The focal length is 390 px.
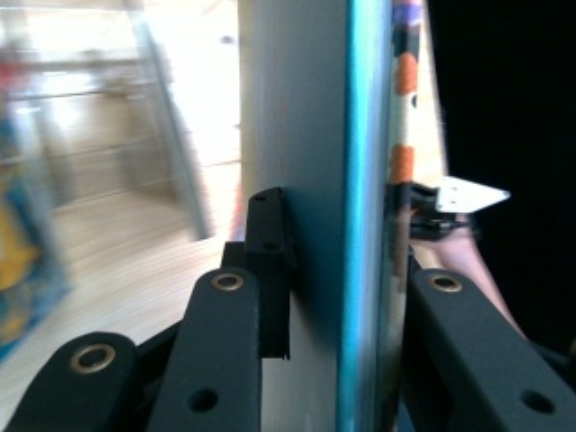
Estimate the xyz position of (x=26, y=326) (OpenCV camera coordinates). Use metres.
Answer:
(-0.185, 0.078, 0.266)

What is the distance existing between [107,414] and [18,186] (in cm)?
32.0

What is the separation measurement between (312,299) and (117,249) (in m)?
0.355

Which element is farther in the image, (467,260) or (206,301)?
(467,260)

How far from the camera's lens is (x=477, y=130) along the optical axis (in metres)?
1.279

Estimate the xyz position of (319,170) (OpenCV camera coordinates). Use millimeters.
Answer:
(6, -9, 76)

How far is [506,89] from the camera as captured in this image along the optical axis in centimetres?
120.2

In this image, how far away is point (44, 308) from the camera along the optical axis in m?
0.303

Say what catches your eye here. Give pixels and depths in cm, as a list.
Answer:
- book (314, 180): 7.9 cm

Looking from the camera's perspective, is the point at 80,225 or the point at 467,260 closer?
the point at 80,225

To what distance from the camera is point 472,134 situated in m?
1.293

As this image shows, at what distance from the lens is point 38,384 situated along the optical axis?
53 mm

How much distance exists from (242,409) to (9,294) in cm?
27.1

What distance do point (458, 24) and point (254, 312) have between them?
4.891 ft

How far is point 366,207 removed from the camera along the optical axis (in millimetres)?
64

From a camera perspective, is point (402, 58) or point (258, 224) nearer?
point (402, 58)

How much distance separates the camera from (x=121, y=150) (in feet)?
1.280

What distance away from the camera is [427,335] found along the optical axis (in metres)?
0.067
